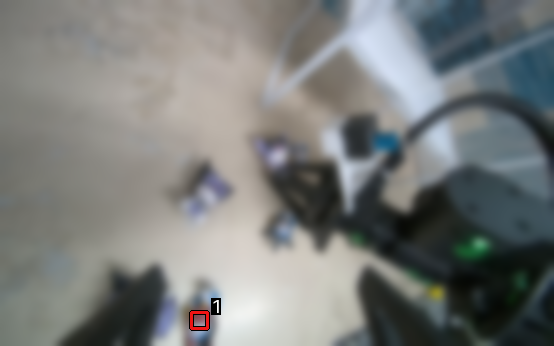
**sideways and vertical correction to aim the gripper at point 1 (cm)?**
Left: 6.4 centimeters and down: 12.3 centimeters

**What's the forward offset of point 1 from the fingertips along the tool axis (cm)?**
Approx. 4.6 centimeters

